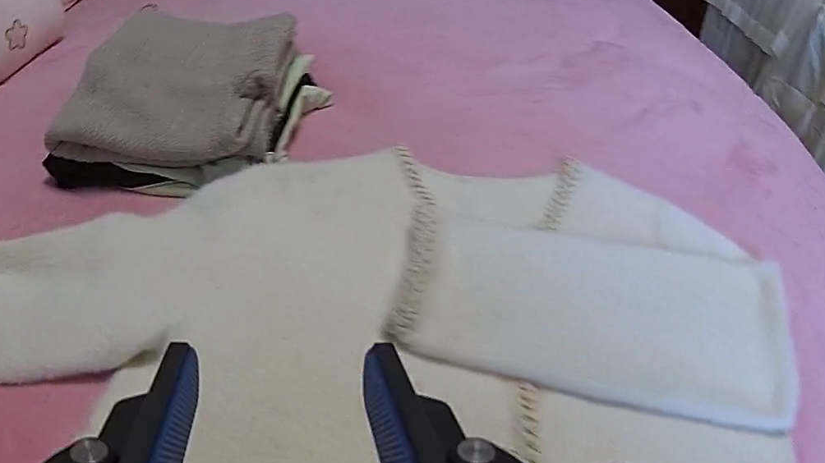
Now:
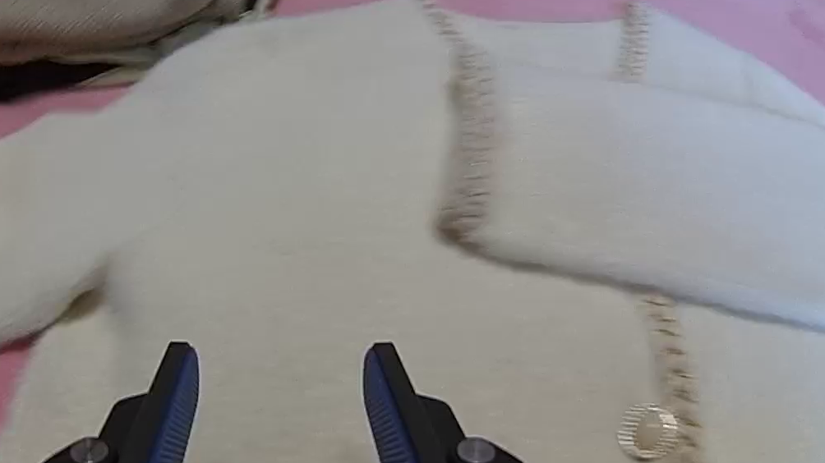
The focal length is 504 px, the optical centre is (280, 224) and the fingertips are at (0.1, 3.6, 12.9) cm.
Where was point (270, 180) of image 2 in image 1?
[277, 291]
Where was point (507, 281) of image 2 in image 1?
[423, 369]
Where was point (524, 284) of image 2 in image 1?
[434, 371]
